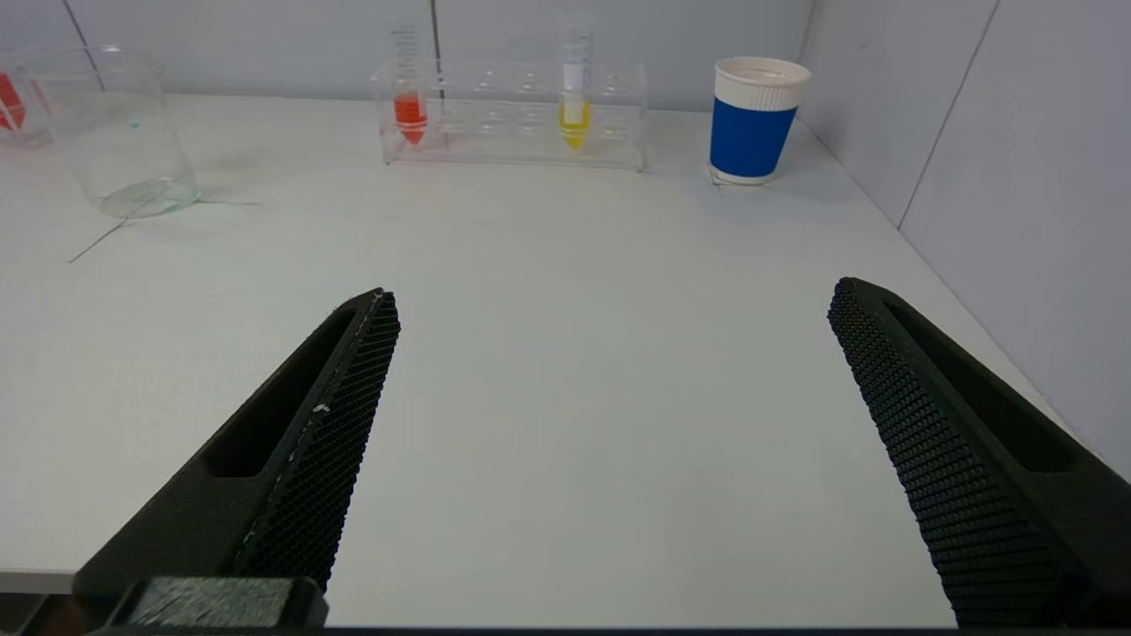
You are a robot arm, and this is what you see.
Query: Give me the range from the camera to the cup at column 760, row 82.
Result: Approx. 0.445 m
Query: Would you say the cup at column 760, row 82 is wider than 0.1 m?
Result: Nope
